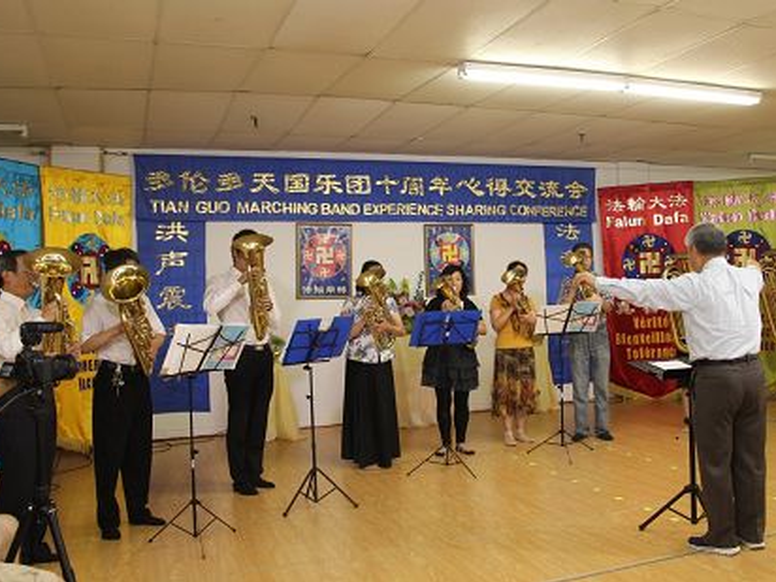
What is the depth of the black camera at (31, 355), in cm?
287.6
